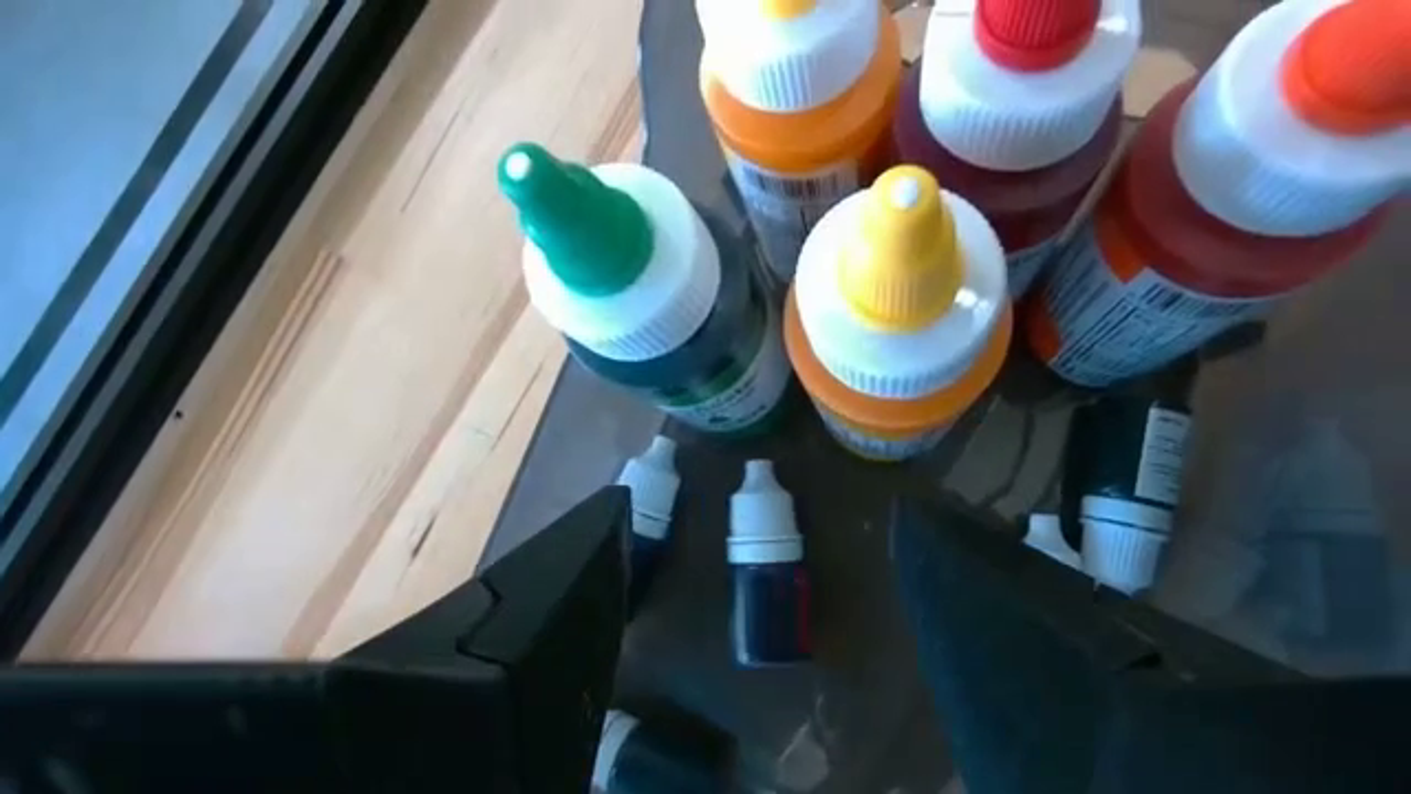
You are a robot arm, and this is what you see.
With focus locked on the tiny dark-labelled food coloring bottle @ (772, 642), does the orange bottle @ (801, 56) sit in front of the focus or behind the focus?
in front of the focus
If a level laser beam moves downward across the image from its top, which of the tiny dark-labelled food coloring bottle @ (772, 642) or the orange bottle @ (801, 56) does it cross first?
the orange bottle
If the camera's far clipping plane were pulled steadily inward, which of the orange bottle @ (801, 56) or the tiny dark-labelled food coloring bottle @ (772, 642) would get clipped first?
the tiny dark-labelled food coloring bottle
